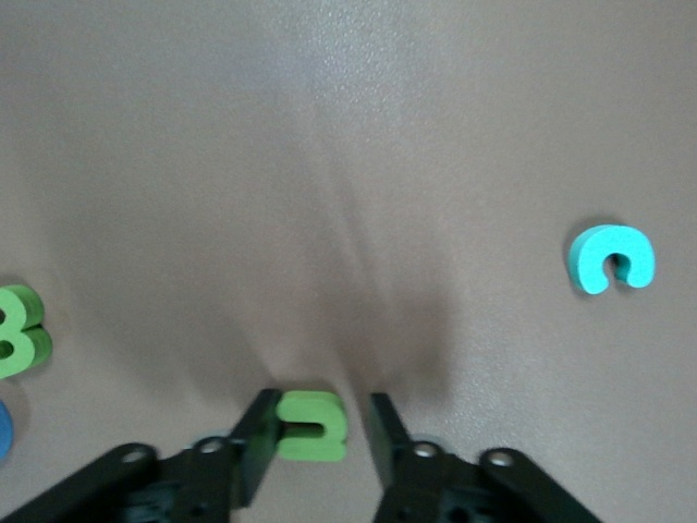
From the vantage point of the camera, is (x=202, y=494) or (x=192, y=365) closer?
(x=202, y=494)

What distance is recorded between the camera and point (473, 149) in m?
0.14

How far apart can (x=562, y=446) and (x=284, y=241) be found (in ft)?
0.40

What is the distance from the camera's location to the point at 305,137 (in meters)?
0.14

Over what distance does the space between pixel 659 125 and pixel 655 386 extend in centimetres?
8.8

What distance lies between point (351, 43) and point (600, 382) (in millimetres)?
144

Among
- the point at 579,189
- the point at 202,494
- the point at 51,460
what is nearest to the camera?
the point at 202,494

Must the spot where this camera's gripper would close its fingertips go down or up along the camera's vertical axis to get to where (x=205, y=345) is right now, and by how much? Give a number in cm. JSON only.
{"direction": "up", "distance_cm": 3.3}

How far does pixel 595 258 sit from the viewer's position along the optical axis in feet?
0.45

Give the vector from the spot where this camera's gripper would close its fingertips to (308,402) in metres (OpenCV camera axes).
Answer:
(-0.004, -0.016, -0.021)

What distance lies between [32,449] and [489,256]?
0.18 m

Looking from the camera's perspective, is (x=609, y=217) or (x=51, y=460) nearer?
(x=609, y=217)

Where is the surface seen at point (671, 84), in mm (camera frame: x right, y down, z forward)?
(102, -58, 133)

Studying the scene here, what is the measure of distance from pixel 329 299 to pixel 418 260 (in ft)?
0.11

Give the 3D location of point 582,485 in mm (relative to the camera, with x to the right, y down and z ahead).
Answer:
(83, 79, 152)

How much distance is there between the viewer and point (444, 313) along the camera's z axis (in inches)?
5.77

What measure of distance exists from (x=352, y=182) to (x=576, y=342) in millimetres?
95

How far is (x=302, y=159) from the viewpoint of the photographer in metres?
0.14

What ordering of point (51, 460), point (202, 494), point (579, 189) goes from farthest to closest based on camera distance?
point (51, 460) > point (579, 189) > point (202, 494)

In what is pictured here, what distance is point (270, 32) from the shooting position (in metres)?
0.14

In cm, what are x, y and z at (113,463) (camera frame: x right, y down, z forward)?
(-6.0, 5.0, 10.5)

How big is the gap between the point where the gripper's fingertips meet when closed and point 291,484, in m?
0.02

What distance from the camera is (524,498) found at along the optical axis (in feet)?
0.31

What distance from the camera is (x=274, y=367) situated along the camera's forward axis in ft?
0.50

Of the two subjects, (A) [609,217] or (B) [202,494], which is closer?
(B) [202,494]

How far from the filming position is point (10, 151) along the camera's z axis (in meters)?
0.15

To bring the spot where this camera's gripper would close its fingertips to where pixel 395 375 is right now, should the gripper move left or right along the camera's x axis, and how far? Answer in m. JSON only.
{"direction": "right", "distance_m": 0.026}
